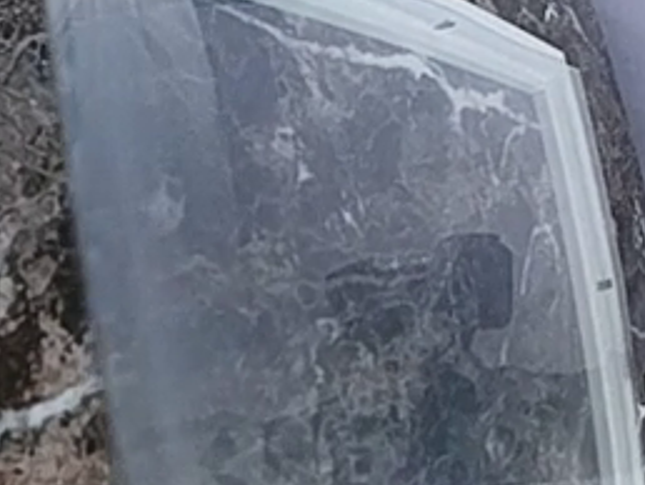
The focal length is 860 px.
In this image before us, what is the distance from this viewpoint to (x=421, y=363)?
0.255 m

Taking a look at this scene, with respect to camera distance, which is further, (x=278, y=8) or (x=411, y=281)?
(x=411, y=281)

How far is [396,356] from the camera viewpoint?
0.245 metres

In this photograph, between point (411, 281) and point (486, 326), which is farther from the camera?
point (486, 326)

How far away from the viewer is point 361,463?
0.721 ft

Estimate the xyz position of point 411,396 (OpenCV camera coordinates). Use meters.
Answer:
(0.026, 0.045, 0.249)

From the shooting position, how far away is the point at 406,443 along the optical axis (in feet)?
0.790

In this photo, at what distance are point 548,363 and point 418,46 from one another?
135 millimetres

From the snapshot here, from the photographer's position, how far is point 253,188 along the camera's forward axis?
0.683ft

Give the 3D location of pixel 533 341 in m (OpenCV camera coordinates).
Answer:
(0.084, 0.037, 0.331)

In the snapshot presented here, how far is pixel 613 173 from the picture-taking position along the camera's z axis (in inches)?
19.43

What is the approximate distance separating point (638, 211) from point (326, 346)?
0.371 m

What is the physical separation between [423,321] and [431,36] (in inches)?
4.14

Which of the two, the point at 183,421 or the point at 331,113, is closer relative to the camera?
the point at 183,421

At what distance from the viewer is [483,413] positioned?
28.4 cm

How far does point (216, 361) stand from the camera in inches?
7.13

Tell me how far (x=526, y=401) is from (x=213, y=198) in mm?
172
